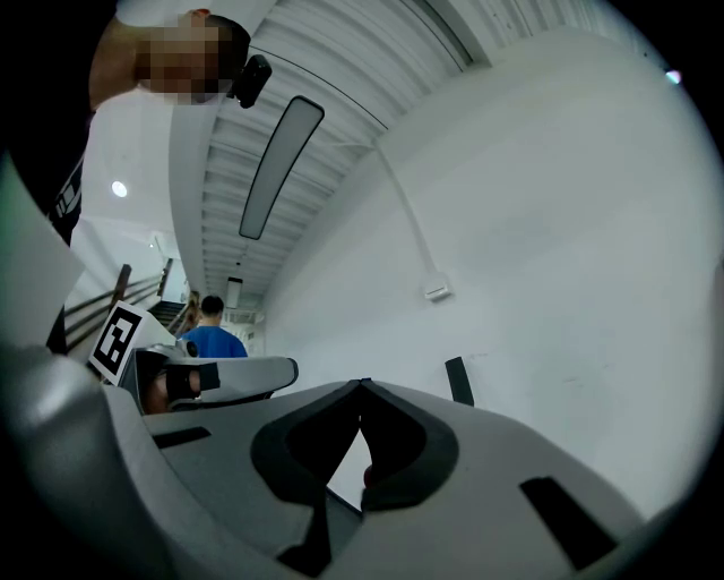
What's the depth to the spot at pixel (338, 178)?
139.6cm or so.

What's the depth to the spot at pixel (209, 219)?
139.5cm or so.

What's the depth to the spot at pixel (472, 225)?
53.9cm or so.

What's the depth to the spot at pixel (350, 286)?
103.8cm or so.

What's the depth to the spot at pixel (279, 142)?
72.4cm or so.

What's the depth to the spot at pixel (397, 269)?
78.0cm or so.

